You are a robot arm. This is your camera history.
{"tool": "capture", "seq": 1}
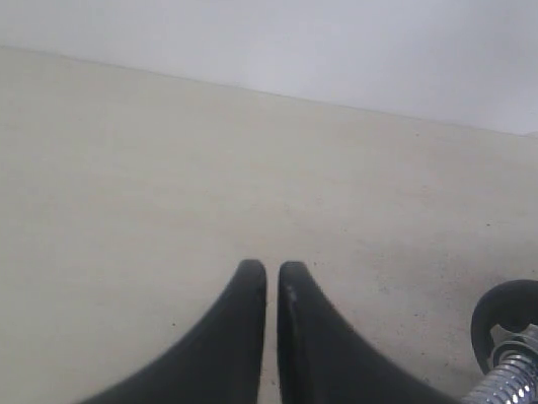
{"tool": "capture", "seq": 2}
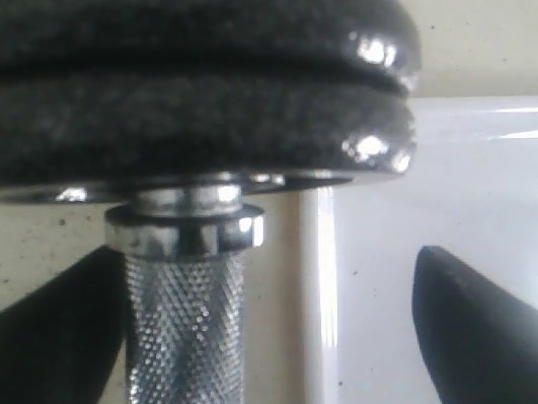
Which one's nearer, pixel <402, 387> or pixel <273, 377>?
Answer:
pixel <273, 377>
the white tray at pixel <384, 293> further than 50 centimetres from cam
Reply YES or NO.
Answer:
NO.
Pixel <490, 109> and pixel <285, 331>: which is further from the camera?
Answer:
pixel <490, 109>
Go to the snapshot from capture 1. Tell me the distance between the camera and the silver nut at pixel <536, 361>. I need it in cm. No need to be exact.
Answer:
29
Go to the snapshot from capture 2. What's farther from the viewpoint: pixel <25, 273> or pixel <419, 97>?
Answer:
pixel <419, 97>
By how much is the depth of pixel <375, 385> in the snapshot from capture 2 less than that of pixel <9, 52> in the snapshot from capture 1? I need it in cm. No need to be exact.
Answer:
45
